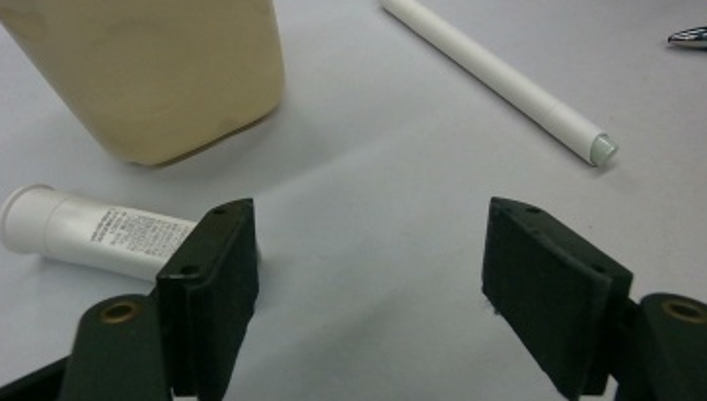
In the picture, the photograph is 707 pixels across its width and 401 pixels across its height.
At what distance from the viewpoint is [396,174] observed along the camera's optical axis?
0.578 ft

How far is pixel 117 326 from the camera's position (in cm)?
6.1

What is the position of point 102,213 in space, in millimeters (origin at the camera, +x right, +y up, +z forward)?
(-87, -4, 143)

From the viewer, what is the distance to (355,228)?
6.39 inches

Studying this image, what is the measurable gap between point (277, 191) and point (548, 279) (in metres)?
0.117

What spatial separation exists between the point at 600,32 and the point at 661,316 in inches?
8.20

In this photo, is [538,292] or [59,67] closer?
[538,292]

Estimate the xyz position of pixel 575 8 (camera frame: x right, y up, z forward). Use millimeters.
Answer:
(123, 106, 237)

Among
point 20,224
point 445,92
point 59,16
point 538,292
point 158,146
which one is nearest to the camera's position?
point 538,292

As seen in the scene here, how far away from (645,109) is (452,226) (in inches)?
4.31

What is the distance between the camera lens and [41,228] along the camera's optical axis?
14.0 centimetres

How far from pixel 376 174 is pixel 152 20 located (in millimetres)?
98

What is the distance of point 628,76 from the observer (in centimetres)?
20.5

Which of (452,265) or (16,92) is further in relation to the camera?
(16,92)

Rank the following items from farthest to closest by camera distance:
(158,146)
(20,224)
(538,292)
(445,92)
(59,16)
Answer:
1. (445,92)
2. (158,146)
3. (20,224)
4. (59,16)
5. (538,292)

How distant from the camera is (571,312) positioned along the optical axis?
0.243 feet

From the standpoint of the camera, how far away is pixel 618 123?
0.618 ft

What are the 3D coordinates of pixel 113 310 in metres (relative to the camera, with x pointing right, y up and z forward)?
(-0.038, -0.018, 0.065)

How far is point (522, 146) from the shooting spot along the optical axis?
0.183 meters

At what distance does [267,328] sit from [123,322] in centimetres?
8.3

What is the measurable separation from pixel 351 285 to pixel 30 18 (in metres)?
0.126

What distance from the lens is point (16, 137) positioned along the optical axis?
7.74 inches
